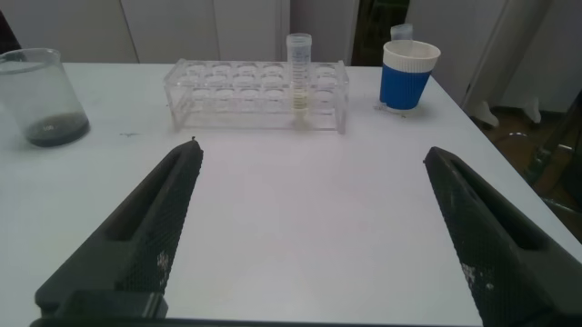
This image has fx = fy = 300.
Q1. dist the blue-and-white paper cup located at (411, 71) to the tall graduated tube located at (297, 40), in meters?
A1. 0.168 meters

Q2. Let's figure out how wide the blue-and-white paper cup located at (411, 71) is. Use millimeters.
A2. 63 millimeters

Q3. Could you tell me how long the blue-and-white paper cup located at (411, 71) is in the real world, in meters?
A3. 0.103 meters

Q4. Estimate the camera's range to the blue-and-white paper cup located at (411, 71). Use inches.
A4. 16.0 inches

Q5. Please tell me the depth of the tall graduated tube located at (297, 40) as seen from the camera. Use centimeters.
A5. 35.6 centimeters

